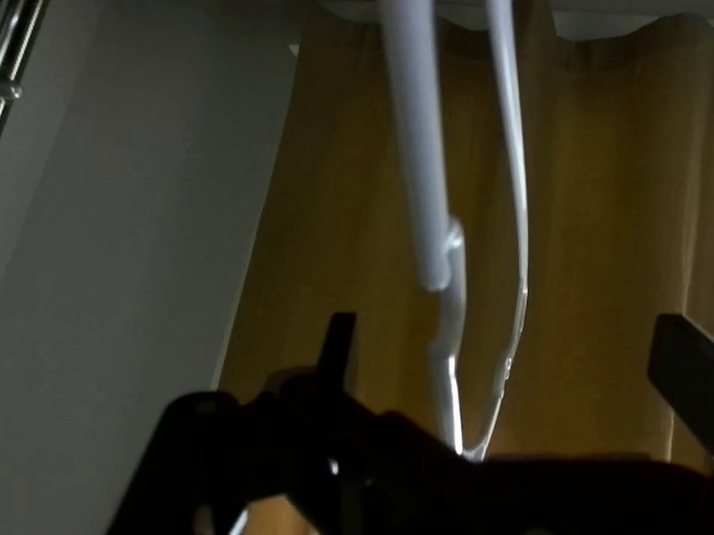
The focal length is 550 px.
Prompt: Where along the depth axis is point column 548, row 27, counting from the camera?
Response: 1.12 m

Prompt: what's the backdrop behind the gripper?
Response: mustard-brown curtain and a plain grey surface

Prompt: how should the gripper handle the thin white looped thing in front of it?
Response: Close gently on one of its strands and move slowly, since it looks slender and could bend or slip.

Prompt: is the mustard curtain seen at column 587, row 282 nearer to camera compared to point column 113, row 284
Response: yes

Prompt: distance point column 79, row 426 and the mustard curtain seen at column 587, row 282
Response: 1.17 m

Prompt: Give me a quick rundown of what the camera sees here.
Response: A thin white piece, made of two strands that meet in a shiny loop at the bottom, hangs down in front of dark gripper parts. Behind it is a brownish-yellow curtain with a wavy top edge, next to a plain grey surface on the left. A bit of shiny metal rod shows in the top left corner.

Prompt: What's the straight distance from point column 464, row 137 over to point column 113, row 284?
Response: 0.91 m

